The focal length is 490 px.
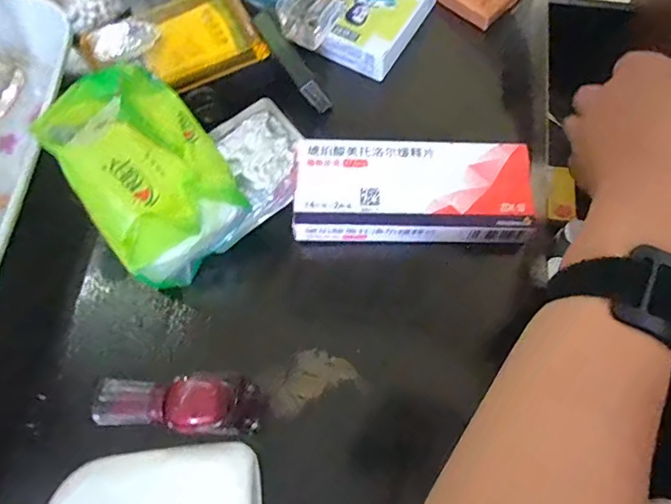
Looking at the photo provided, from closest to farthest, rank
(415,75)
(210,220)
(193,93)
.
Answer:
(210,220)
(193,93)
(415,75)

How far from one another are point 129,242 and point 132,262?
0.011 m

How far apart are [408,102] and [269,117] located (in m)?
0.247

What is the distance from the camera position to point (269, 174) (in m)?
0.307

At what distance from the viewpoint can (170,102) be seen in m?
0.283

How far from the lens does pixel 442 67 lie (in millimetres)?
506

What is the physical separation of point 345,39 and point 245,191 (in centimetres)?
12.2

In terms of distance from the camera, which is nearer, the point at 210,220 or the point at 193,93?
the point at 210,220

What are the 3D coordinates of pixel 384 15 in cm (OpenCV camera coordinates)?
(3.4, -15.9, 33.0)

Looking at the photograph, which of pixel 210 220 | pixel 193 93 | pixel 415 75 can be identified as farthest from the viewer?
pixel 415 75

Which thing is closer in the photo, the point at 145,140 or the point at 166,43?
the point at 145,140

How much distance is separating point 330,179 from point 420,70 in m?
0.284

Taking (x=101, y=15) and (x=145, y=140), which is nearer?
(x=145, y=140)

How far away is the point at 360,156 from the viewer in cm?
28.9

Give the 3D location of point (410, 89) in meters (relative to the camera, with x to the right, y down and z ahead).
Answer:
(0.080, -0.172, 0.519)

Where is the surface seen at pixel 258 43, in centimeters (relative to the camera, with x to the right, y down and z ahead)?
(-4.8, -13.2, 31.6)

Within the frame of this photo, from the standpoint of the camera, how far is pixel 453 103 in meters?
0.522

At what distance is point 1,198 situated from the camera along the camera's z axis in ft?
1.056

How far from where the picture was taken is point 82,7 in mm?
329

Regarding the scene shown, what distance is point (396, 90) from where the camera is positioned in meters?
0.518

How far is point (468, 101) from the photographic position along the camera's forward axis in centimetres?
51.9

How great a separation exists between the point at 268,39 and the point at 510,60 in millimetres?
247

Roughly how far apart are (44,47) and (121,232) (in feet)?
0.566
